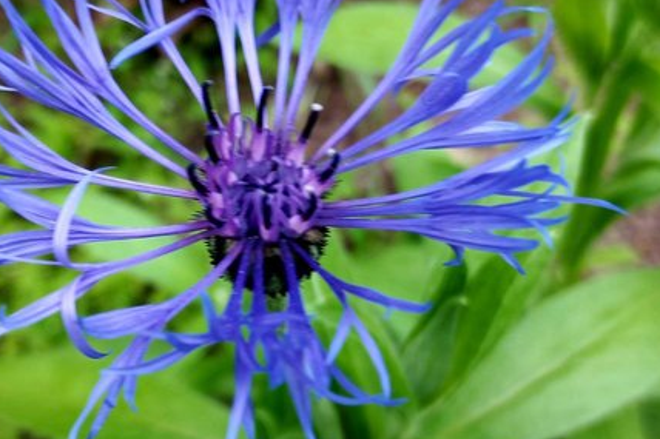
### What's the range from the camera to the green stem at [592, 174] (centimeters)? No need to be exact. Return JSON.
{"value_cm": 20}

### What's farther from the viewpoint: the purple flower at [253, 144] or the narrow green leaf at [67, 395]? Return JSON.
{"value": "narrow green leaf"}

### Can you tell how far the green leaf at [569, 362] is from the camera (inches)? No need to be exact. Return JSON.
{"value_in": 7}

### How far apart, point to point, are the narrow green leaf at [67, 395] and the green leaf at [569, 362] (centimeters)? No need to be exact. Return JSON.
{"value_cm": 6}

